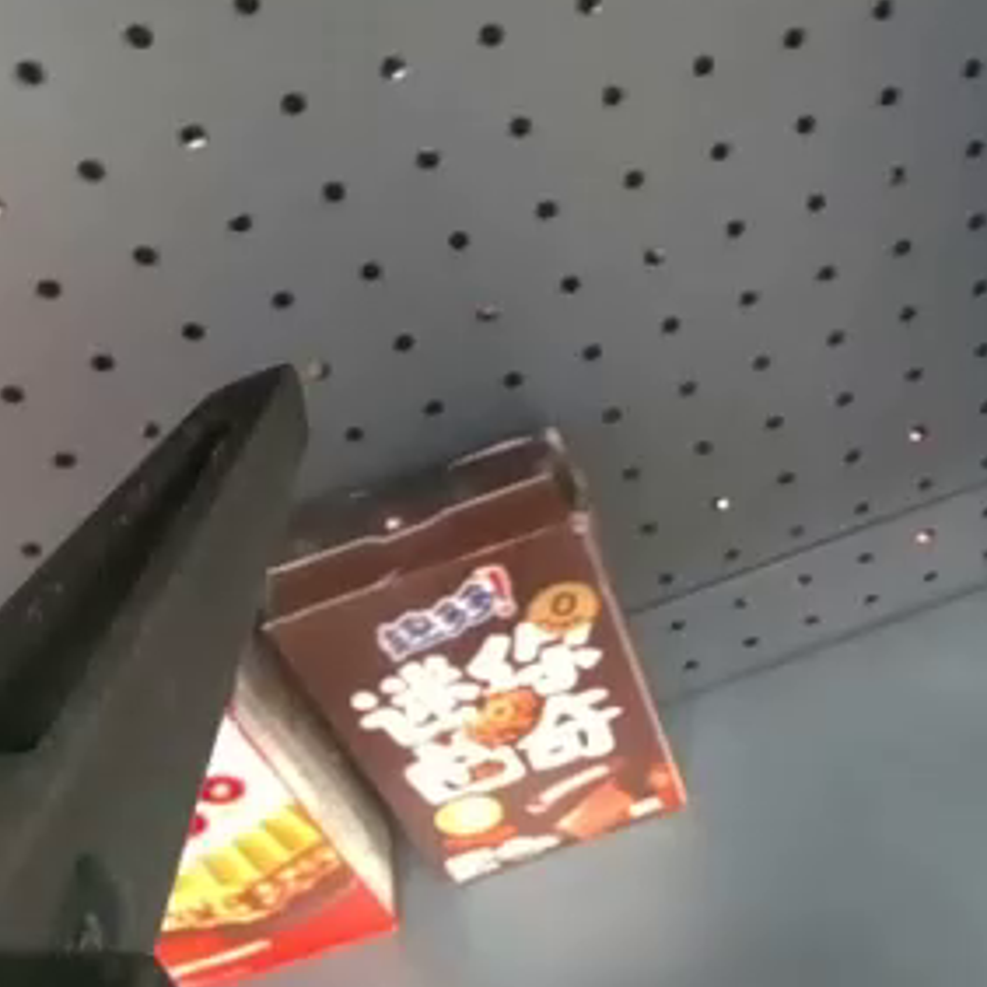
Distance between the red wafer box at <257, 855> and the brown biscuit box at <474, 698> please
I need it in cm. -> About 8.4 centimetres apart.
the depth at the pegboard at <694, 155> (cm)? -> Approximately 31.3 centimetres.
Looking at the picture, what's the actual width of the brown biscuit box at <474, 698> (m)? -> Best guess: 0.092 metres.
